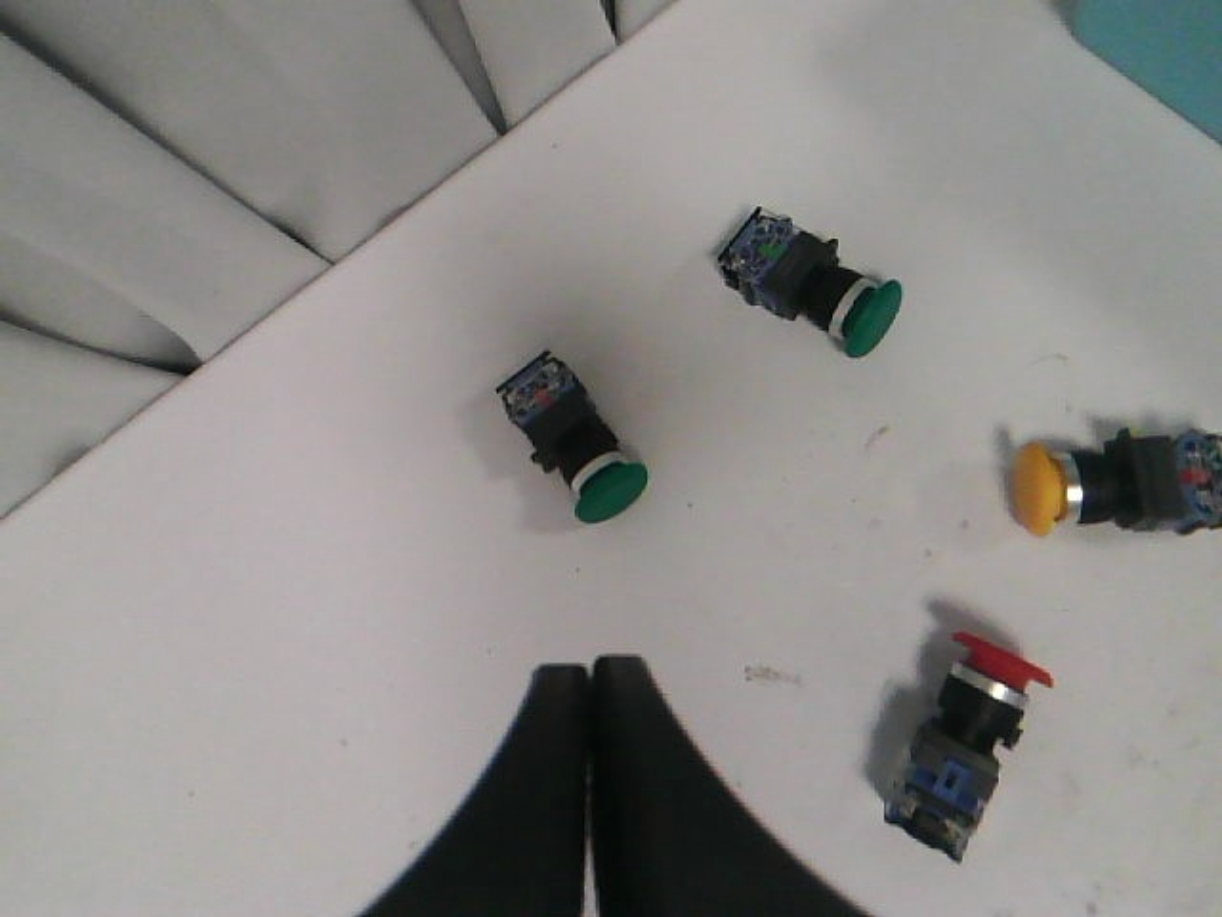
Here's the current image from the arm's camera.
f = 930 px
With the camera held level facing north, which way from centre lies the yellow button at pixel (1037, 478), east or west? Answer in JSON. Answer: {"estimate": "east"}
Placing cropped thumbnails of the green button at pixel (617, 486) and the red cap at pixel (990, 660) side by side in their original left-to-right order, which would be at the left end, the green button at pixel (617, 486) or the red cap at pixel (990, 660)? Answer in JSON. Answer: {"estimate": "the green button"}
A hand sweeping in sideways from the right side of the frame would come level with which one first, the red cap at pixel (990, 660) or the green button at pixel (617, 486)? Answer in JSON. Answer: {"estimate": "the red cap"}
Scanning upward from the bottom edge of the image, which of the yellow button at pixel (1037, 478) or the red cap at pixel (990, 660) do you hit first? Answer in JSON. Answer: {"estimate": "the red cap"}
